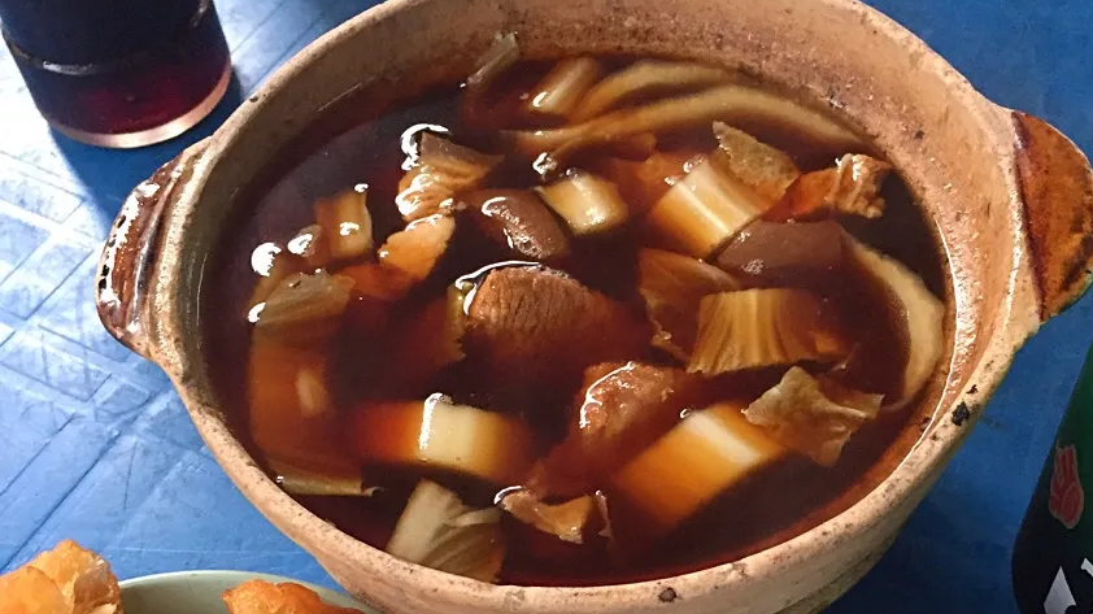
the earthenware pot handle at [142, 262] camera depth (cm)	41.6
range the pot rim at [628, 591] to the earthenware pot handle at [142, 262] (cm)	13.6
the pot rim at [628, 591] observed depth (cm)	37.5
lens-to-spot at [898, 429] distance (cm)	42.2
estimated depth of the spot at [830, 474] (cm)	41.7
